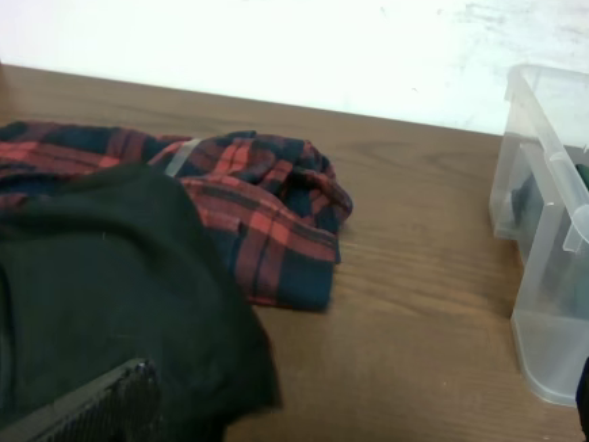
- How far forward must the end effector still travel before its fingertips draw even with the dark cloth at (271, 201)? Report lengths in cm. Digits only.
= 21.6
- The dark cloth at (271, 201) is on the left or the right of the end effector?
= left
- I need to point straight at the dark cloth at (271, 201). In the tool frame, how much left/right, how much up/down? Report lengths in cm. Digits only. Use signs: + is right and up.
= -6.3, -5.0
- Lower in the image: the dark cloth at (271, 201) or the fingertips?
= the fingertips
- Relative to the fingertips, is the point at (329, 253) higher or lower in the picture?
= higher
